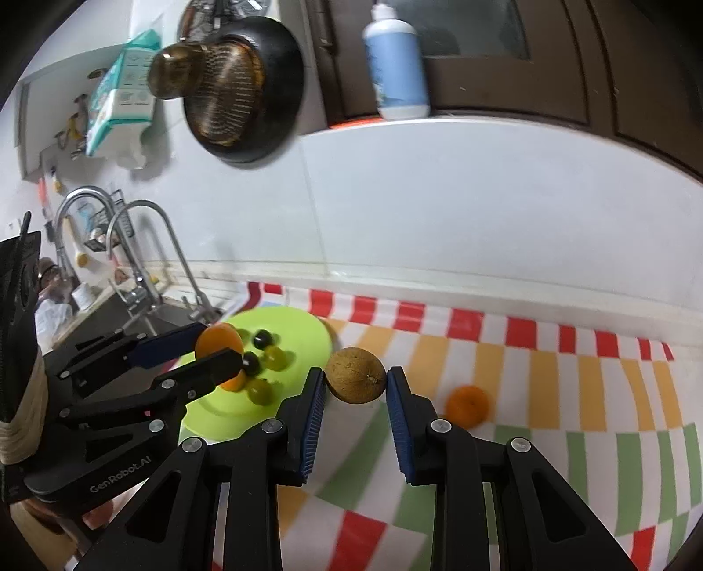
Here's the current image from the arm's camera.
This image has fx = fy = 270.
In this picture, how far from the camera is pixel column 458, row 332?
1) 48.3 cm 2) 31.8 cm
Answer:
2
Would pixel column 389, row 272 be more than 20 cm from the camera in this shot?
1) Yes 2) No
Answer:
1
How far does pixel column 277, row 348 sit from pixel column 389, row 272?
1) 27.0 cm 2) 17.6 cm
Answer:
2
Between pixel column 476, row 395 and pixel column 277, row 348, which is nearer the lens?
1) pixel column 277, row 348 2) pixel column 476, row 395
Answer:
2
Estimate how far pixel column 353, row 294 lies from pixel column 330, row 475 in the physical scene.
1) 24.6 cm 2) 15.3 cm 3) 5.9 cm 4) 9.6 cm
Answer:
1
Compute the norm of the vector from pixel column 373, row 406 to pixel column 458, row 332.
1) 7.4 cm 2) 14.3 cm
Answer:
2
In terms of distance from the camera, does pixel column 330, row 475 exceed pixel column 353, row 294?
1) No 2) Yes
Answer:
1
